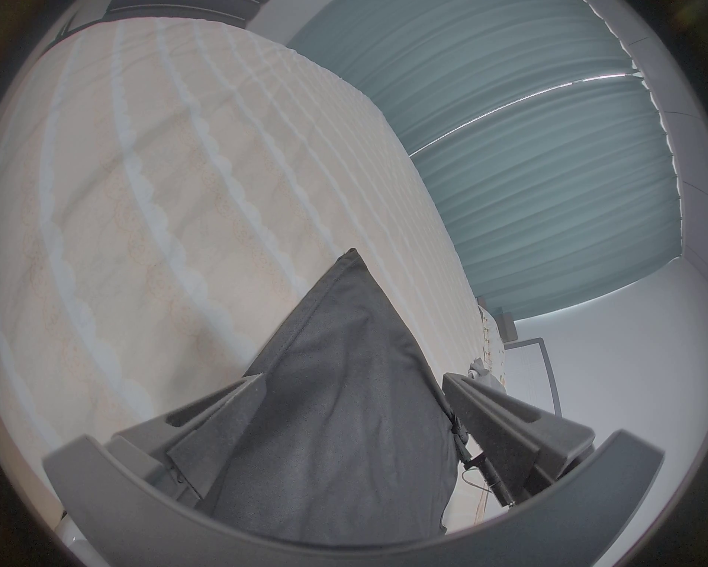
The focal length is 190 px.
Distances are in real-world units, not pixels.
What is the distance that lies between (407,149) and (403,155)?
1.788 feet

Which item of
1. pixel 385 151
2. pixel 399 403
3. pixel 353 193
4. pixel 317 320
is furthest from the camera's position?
pixel 385 151

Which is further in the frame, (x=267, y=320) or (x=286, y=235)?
(x=286, y=235)

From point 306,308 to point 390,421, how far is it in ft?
0.61

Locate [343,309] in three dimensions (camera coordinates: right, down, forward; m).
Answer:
(-0.012, 0.028, 0.206)

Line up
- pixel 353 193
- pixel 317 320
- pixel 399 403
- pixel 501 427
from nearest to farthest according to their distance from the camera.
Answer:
pixel 501 427 → pixel 317 320 → pixel 399 403 → pixel 353 193

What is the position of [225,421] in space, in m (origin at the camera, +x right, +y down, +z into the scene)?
(-0.050, 0.055, 0.057)

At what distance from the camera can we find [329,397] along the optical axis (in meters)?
0.16

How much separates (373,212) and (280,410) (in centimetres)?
32.8

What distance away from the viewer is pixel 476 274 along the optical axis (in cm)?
149.1

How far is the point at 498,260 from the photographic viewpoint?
1.35 meters

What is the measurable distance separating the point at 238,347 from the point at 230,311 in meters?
0.03

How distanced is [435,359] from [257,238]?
39.9 cm

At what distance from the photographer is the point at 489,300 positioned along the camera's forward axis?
5.139 ft

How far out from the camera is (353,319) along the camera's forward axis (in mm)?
214

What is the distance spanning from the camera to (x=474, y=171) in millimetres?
1113

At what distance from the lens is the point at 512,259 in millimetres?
1286

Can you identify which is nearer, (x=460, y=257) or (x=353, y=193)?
(x=353, y=193)

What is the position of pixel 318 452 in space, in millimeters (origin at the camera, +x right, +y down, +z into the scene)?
(-31, 146, 132)

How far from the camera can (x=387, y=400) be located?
0.22 m

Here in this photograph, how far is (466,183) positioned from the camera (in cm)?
118.2

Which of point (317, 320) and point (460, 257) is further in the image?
point (460, 257)

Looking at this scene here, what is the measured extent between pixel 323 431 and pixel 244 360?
0.09 meters
